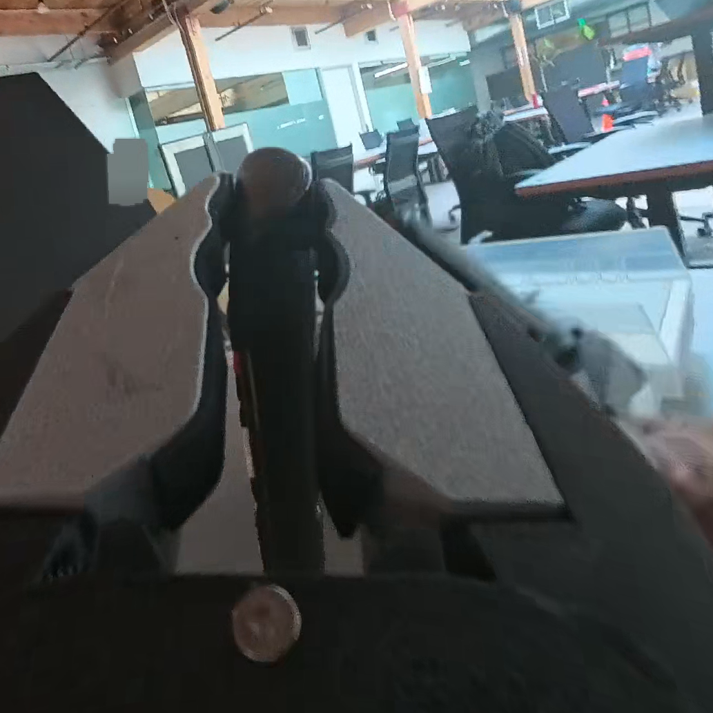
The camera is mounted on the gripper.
How far apart are pixel 516,446 and pixel 136,282 in real space, point to point, in cm? Round it. Say it as you would aloud. -> six centimetres
How much more remote from the camera is pixel 642,221 than pixel 649,685, in cm? Round it. Say it as you would aloud. -> three hundred twenty-three centimetres
Estimate how far from the lens pixel 136,282 is. Measure in cm. Round it. Say it as you would aloud. -> nine centimetres
what is distance between pixel 642,221 and pixel 206,296
Measure in cm. Round it. Say it as you would aloud. -> three hundred sixty-six centimetres
Quick check: how far is pixel 110,361 from pixel 649,685, in cm? Round it. Say it as you would aloud. -> seven centimetres
